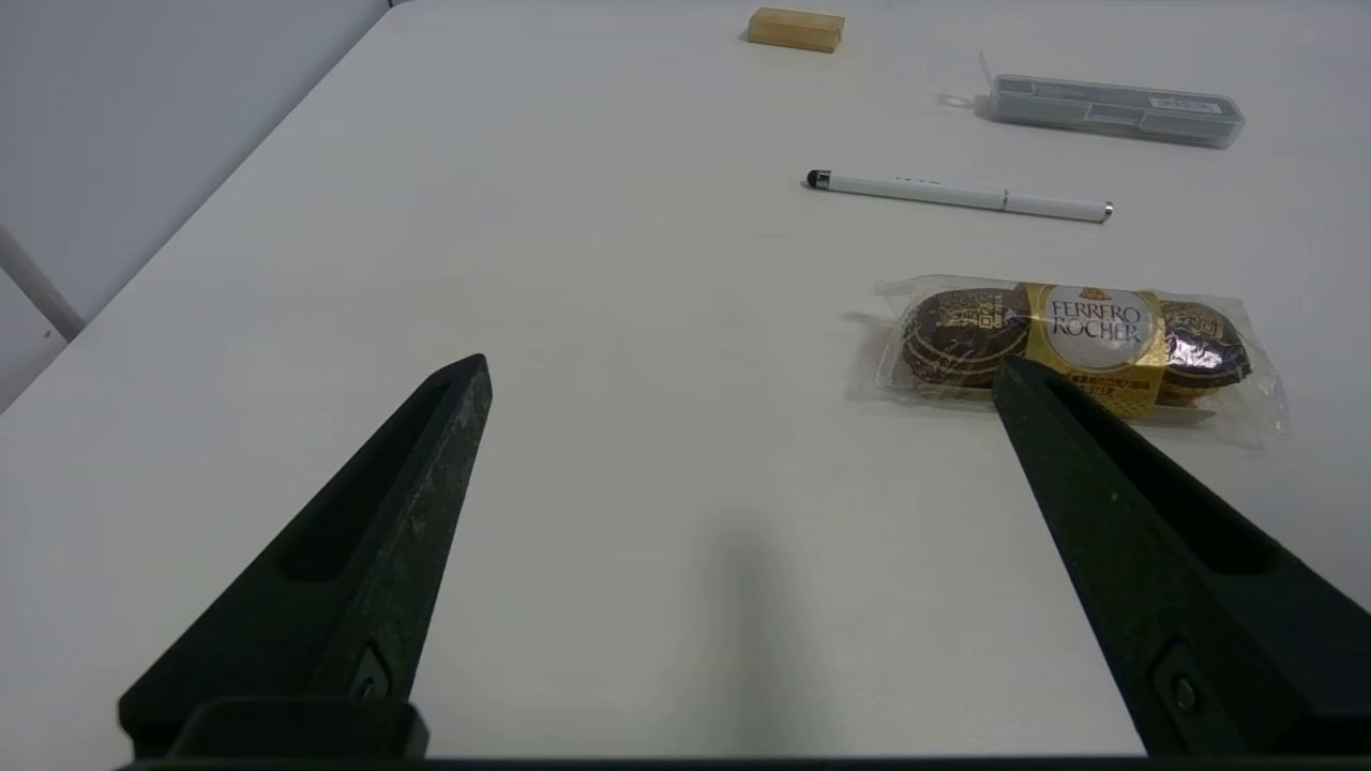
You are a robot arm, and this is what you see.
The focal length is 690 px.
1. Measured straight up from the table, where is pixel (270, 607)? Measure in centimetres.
Roughly 11.0cm
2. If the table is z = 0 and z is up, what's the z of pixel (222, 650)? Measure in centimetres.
Roughly 11.2cm
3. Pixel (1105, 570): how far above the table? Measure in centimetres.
Roughly 9.3cm
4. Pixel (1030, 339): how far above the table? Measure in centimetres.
Roughly 2.7cm
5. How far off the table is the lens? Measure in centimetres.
Roughly 17.6cm
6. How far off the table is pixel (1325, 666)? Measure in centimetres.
Roughly 11.1cm
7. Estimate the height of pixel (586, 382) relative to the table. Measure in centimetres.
Roughly 0.0cm
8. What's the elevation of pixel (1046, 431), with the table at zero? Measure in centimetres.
Roughly 9.5cm
